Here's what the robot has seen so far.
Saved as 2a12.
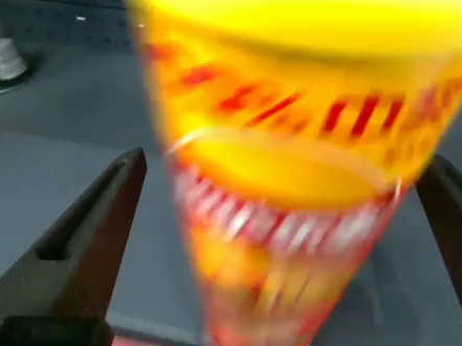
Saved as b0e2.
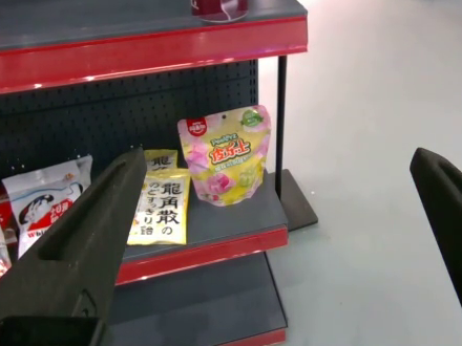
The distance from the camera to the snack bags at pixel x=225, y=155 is 0.665 meters.
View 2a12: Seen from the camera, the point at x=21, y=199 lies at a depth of 0.276 meters.
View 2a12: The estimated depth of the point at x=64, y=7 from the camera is 0.410 meters.
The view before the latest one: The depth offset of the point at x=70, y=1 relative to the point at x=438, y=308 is 0.191 meters.
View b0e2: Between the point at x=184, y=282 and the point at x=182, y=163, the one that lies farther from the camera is the point at x=184, y=282.
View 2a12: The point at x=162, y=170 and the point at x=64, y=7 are 0.258 meters apart.
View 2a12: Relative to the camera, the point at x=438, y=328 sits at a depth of 0.204 meters.
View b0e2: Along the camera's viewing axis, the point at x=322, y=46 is 2.207 meters out.
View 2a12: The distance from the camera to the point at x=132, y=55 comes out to 0.426 meters.
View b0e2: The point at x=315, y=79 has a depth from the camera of 1.986 meters.
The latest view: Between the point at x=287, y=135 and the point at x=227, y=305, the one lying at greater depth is the point at x=287, y=135.
